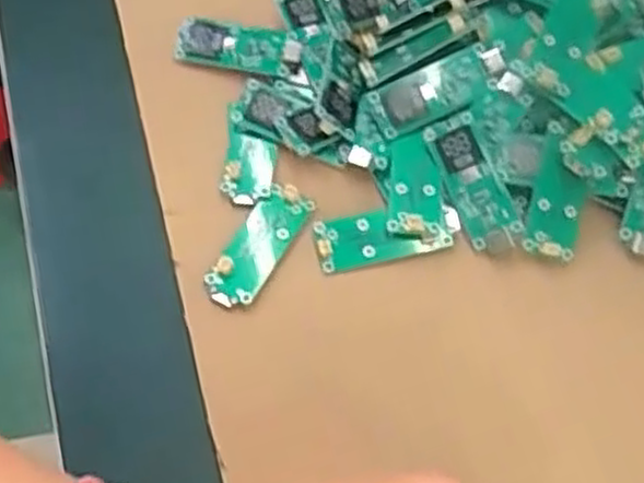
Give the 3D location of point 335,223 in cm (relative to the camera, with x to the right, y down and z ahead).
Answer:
(0.5, -0.6, 29.7)

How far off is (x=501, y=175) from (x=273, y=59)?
0.329 feet

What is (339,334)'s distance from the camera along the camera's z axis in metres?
0.299

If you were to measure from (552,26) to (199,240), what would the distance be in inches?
5.92

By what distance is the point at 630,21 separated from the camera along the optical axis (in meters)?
0.305

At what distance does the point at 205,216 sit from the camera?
306 mm

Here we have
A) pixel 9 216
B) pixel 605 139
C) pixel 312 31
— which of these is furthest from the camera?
pixel 9 216

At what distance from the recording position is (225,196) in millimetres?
307

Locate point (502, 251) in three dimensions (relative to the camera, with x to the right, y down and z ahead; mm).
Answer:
(64, 4, 292)

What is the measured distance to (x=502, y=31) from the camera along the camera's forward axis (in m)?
0.312

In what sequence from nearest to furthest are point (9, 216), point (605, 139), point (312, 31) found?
point (605, 139) → point (312, 31) → point (9, 216)

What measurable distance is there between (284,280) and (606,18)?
151 millimetres

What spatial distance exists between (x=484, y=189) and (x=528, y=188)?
1.6 cm

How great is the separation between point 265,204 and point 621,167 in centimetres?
12.8

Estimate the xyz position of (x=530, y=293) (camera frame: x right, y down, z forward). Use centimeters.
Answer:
(7.6, 1.9, 29.6)

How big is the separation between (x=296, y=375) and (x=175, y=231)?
69mm

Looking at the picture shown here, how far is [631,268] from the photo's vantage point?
29.2 cm

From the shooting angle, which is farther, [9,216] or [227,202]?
[9,216]

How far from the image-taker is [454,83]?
30.7 centimetres

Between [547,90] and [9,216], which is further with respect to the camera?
[9,216]

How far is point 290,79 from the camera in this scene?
326 mm

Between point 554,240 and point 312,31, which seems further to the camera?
point 312,31

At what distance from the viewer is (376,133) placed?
1.015ft
